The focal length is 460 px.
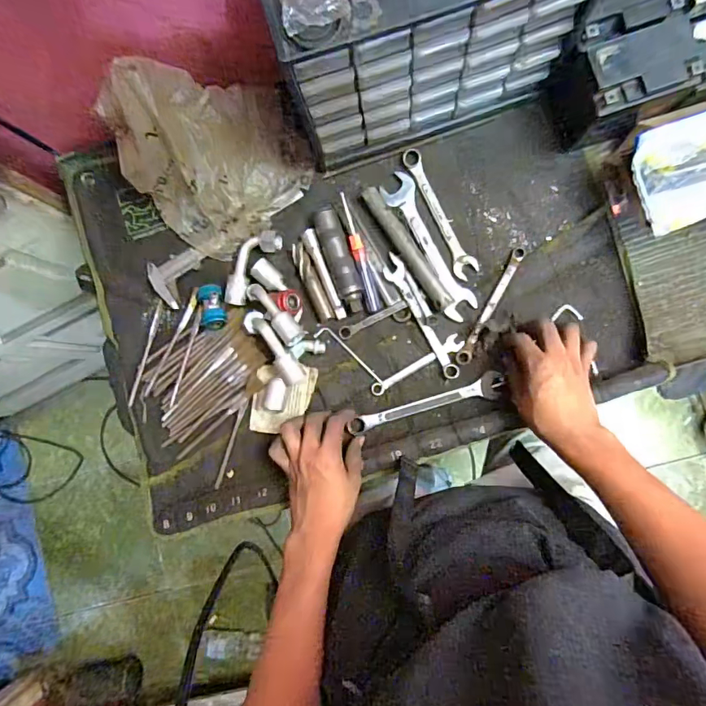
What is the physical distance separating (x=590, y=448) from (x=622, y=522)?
0.230ft

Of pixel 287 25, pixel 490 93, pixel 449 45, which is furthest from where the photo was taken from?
pixel 490 93

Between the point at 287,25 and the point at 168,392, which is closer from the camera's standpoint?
the point at 287,25

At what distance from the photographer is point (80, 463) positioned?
4.468 ft

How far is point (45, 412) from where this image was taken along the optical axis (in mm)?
1355

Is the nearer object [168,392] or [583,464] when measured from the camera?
[583,464]

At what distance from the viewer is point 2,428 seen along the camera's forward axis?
53.86 inches

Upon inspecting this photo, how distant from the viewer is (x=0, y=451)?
1.356 meters

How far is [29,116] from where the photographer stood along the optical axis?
1.793 feet

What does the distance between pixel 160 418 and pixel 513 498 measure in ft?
1.400

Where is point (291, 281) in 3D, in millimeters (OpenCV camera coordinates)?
(-79, -93, 602)

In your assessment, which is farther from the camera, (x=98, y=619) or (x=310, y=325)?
(x=98, y=619)

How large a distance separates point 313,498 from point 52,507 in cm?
119.6

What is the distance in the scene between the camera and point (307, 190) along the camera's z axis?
58.6 cm

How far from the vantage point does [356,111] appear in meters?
0.502

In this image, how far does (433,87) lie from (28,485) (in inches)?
59.20

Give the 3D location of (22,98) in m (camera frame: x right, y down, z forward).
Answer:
(-0.373, -0.287, 0.525)

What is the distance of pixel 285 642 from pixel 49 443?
4.131ft

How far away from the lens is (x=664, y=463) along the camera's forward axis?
1.251 m

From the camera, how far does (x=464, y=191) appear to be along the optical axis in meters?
0.584

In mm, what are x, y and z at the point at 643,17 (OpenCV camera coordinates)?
(299, -345, 478)

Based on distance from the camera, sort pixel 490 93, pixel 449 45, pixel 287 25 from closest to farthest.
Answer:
pixel 287 25, pixel 449 45, pixel 490 93

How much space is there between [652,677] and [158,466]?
0.537m
